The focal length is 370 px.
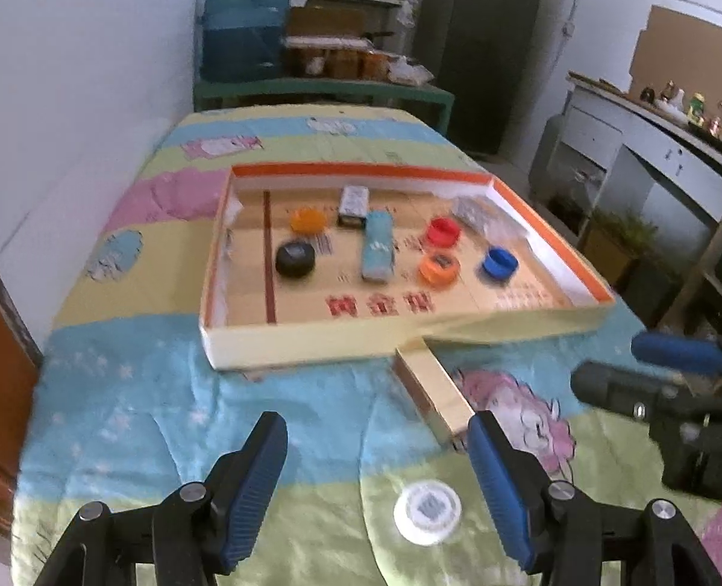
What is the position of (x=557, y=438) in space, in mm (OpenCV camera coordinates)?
(117, 85, 186)

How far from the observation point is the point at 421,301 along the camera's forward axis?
26.1 cm

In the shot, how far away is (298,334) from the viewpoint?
0.190 metres

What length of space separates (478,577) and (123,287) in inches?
11.40

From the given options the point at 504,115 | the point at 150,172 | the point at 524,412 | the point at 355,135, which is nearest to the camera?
the point at 524,412

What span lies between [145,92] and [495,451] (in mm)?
590

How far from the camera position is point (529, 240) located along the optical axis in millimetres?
353

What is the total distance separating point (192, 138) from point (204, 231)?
0.316 meters

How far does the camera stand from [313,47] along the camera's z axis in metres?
0.944

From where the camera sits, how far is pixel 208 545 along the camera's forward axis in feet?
0.191

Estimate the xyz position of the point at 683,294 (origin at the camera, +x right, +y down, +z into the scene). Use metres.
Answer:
(1.083, -0.023, 0.901)

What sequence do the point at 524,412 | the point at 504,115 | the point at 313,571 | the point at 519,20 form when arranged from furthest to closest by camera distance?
the point at 504,115
the point at 519,20
the point at 524,412
the point at 313,571

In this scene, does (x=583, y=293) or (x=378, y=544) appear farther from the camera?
(x=583, y=293)

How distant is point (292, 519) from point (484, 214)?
0.309 meters

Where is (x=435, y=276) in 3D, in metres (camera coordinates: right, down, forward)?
(0.056, -0.012, 0.274)

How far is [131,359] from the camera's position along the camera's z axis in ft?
0.628

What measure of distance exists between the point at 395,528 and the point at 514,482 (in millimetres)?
93

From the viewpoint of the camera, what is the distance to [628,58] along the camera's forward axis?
4.160 ft

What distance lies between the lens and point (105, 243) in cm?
27.7

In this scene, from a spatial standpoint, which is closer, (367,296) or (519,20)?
(367,296)

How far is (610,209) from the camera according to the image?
1.230 metres

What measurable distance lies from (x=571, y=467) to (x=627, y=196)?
1.510 meters

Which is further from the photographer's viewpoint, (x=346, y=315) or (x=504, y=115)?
(x=504, y=115)
